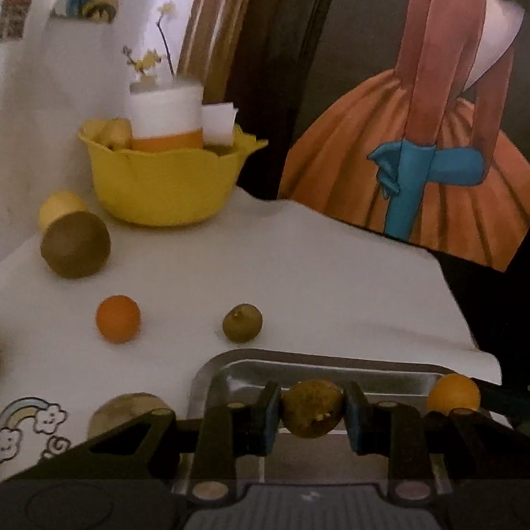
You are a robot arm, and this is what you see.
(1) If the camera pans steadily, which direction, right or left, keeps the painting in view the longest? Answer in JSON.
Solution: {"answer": "right"}
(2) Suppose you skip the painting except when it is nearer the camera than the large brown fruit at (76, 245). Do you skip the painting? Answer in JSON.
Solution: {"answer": "yes"}
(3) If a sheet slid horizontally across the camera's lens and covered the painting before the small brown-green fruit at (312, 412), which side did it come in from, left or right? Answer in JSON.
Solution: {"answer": "right"}
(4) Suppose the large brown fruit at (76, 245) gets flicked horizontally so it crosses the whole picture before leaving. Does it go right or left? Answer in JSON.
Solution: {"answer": "right"}
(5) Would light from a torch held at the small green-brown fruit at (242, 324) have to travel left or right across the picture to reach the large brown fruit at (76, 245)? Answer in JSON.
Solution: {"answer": "left"}
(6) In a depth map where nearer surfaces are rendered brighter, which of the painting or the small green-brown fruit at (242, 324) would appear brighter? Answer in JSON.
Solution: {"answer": "the small green-brown fruit"}
